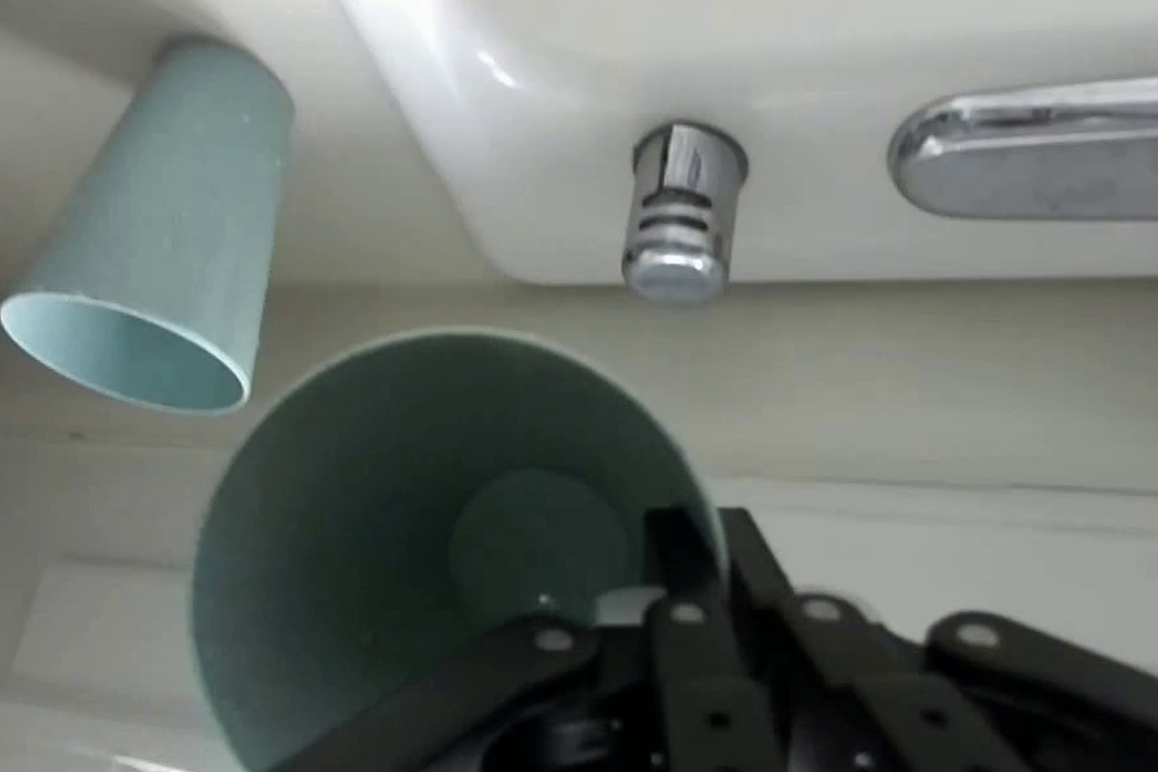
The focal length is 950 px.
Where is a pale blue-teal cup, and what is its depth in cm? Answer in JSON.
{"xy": [130, 310], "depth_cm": 31.3}
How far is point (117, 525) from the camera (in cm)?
55.2
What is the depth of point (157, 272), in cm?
32.4
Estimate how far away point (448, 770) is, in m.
0.098
